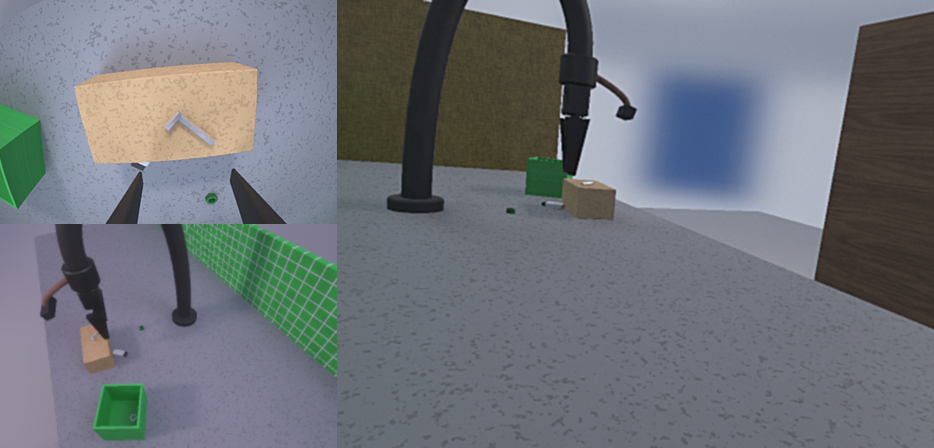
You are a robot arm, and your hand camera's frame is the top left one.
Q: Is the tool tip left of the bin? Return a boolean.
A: False
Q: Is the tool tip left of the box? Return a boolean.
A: False
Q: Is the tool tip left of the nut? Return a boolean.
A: True
